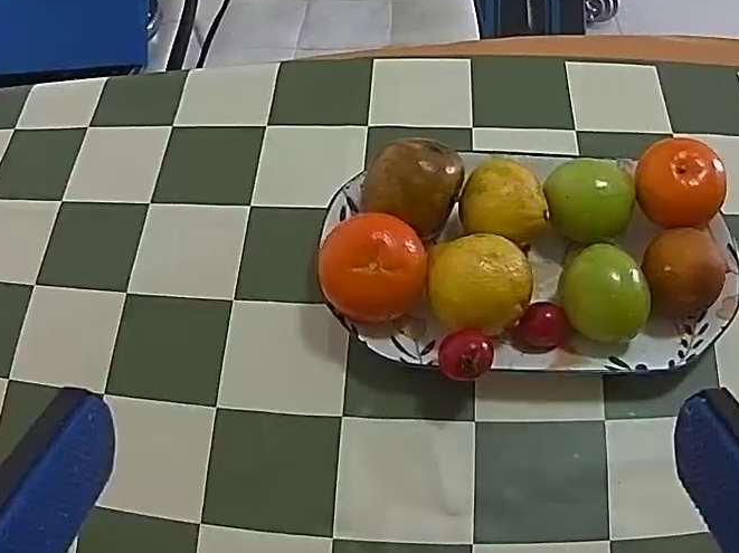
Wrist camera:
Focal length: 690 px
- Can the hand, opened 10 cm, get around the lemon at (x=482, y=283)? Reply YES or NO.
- YES
